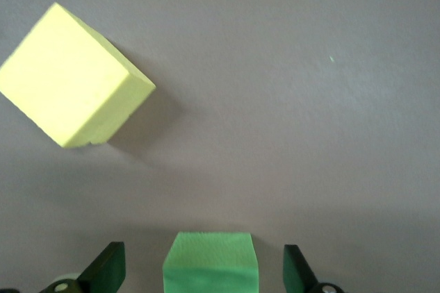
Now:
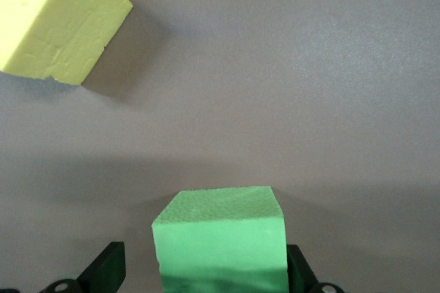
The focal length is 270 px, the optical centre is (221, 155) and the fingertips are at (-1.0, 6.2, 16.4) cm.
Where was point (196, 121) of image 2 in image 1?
[196, 177]
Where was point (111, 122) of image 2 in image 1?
[128, 172]
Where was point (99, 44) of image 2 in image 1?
[126, 115]
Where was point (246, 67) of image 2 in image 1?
[240, 138]
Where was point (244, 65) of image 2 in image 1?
[238, 137]
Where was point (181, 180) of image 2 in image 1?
[180, 222]
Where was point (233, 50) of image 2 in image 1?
[232, 124]
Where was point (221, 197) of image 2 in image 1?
[212, 243]
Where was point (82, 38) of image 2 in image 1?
[116, 115]
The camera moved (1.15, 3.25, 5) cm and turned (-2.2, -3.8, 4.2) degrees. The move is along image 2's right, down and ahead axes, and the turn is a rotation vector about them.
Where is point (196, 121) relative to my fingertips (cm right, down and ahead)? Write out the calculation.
Same point in image 1: (196, 177)
Lens distortion: small
With the camera's turn undone = (196, 177) rotated by (2.2, 3.8, -4.2) degrees = (215, 168)
Shift in y = 168 - 121 = 47 px
Pixels from centre = 168 - 155 = 13 px
Depth = (focal length * move down - pixels from centre * move ahead) / shift = (270 * 3.25 - 13 * 5) / 47 = (877.5 - 65) / 47 = 812.5 / 47 = 17.3 cm
Right of the camera = (x - centre x) * depth / focal length = (196 - 221) * 17.3 / 270 = -1.6 cm
Down from the camera = (y - centre y) * depth / focal length = (121 - 155) * 17.3 / 270 = -2.2 cm
From the fingertips = (right, down, depth) - fingertips = (-1.6, -2.2, 17.3) - (-1.0, 6.2, 16.4) = (-0.6, -8.4, 0.9) cm
Would closing now pinch that exact spot? no
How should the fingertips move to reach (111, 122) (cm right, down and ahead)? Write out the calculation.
Same point in image 1: (128, 172)
Lens distortion: small
With the camera's turn undone = (128, 172) rotated by (2.2, 3.8, -4.2) degrees = (149, 167)
Shift in y = 167 - 122 = 45 px
Pixels from centre = 167 - 155 = 12 px
Depth = (focal length * move down - pixels from centre * move ahead) / shift = (270 * 3.25 - 12 * 5) / 45 = (877.5 - 60) / 45 = 817.5 / 45 = 18.2 cm
Right of the camera = (x - centre x) * depth / focal length = (111 - 221) * 18.2 / 270 = -7.4 cm
Down from the camera = (y - centre y) * depth / focal length = (122 - 155) * 18.2 / 270 = -2.2 cm
From the fingertips = (right, down, depth) - fingertips = (-7.4, -2.2, 18.2) - (-1.0, 6.2, 16.4) = (-6.4, -8.4, 1.8) cm
Would closing now pinch that exact spot? no
